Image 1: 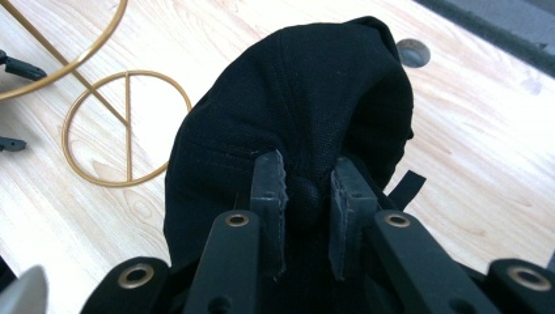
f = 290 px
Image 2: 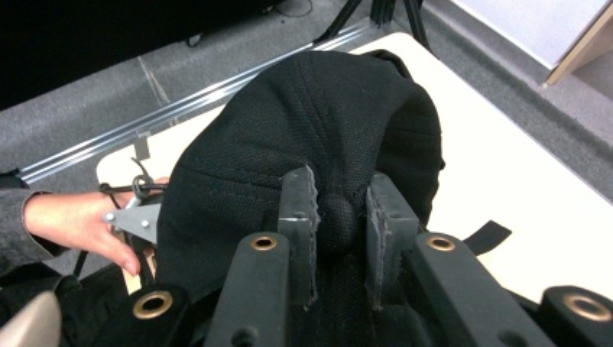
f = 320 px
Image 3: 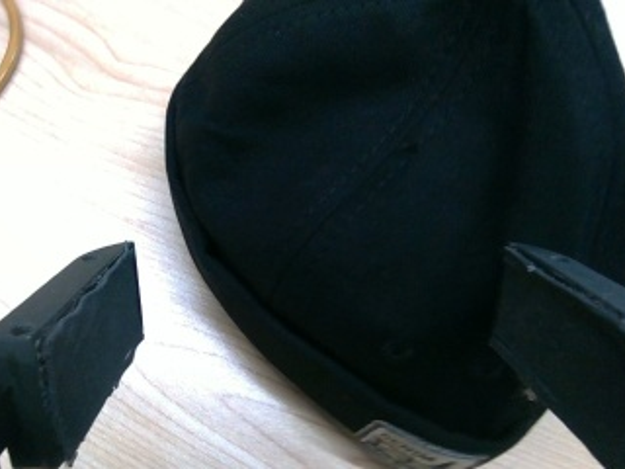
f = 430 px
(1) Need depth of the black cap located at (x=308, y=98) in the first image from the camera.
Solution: about 3.9 in
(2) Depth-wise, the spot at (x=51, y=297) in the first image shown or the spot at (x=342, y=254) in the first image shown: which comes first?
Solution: the spot at (x=342, y=254) in the first image shown
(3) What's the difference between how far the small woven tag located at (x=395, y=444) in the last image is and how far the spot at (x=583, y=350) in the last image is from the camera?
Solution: about 2.5 in
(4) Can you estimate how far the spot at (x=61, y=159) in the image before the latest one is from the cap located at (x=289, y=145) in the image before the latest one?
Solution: about 56.9 in
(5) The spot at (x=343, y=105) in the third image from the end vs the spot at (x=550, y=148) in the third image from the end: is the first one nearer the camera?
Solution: yep
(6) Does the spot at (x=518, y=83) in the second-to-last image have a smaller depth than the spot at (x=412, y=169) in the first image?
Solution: nope
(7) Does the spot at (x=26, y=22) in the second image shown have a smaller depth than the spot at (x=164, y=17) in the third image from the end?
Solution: nope
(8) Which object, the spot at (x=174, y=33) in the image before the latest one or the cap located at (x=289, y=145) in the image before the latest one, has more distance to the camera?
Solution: the spot at (x=174, y=33) in the image before the latest one
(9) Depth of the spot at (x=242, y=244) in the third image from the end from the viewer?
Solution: about 2.4 in
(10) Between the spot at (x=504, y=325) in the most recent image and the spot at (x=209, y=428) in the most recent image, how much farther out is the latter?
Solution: about 1.9 in
